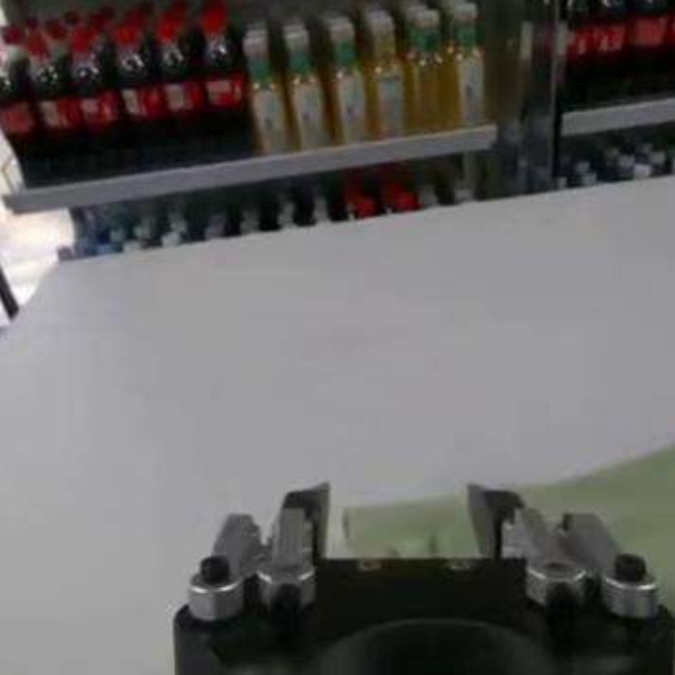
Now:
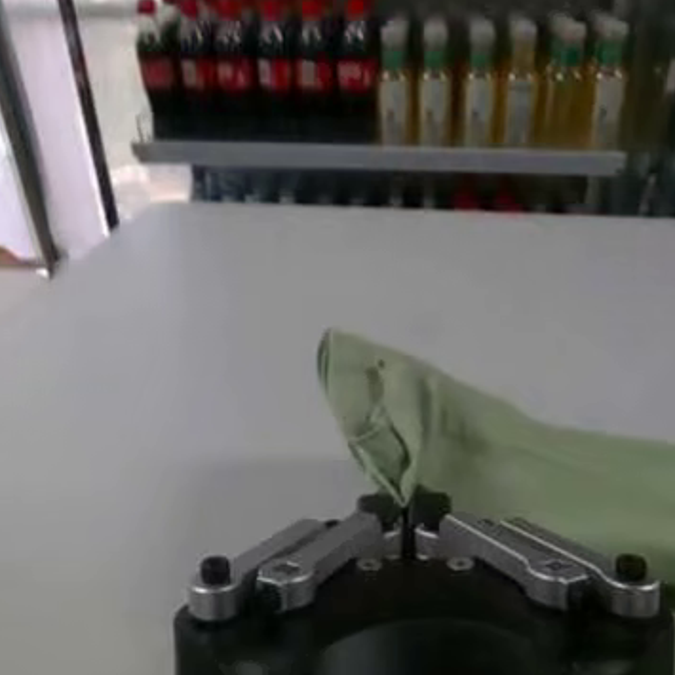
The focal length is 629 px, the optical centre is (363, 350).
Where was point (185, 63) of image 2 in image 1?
[43, 104]
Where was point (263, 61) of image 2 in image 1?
[127, 90]
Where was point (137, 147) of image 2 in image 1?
[9, 199]
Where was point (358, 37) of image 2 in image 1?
[221, 51]
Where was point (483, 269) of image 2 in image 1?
[405, 270]
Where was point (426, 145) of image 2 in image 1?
[308, 148]
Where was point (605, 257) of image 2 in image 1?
[511, 238]
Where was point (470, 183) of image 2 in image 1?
[356, 176]
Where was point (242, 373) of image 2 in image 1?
[210, 424]
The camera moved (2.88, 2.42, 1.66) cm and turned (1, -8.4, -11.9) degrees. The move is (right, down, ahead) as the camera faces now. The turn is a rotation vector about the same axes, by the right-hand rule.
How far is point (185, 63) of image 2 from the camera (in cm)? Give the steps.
In image 1: (43, 104)
Lens distortion: small
Corrected for the turn = (43, 104) rotated by (-1, 8.4, 11.9) degrees = (204, 82)
Parallax in x = 204 − 185 = 19 px
Pixels from centre = 204 − 363 = -159 px
Depth = (focal length × move right − pixels from centre × move ahead) ÷ parallax = (629 × 2.88 − (-159) × 1.66) ÷ 19 = (1811.52 − (-263.94)) ÷ 19 = 2075.46 ÷ 19 = 109.2 cm
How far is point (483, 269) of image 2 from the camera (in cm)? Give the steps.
In image 1: (405, 270)
Lens distortion: small
Corrected for the turn = (405, 270) rotated by (-1, 8.4, 11.9) degrees = (513, 300)
Parallax in y = 300 − 269 = 31 px
Pixels from centre = 300 − 350 = -50 px
Depth = (focal length × move down − pixels from centre × move ahead) ÷ parallax = (629 × 2.42 − (-50) × 1.66) ÷ 31 = (1522.18 − (-83)) ÷ 31 = 1605.18 ÷ 31 = 51.8 cm
